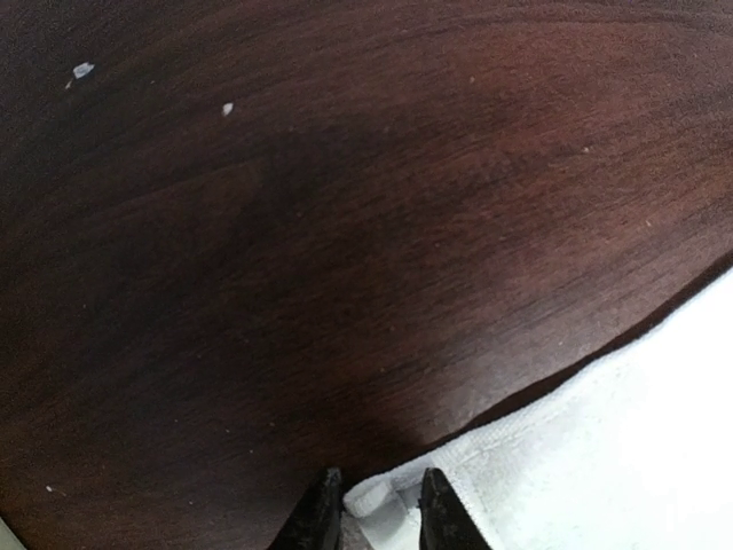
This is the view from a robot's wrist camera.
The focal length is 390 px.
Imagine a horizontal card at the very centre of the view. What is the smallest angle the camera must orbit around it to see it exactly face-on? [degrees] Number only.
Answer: 4
